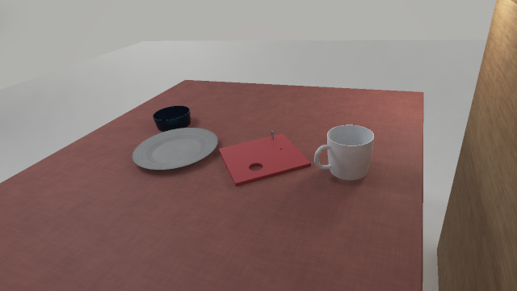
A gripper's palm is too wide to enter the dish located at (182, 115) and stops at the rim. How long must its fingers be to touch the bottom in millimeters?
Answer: 34 millimeters.
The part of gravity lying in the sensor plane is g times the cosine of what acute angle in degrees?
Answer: 29°.
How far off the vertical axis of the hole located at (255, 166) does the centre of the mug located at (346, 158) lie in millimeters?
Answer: 213 millimeters.
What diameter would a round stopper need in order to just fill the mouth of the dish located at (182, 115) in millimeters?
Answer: 113 millimeters.
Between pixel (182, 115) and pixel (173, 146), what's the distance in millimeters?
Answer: 206 millimeters.
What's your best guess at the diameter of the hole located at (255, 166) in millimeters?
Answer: 34 millimeters.
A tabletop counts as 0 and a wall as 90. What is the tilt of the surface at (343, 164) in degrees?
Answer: 85°.
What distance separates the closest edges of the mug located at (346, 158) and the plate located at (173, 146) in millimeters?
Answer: 275 millimeters.
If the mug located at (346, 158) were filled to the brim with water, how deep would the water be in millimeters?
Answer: 87 millimeters.
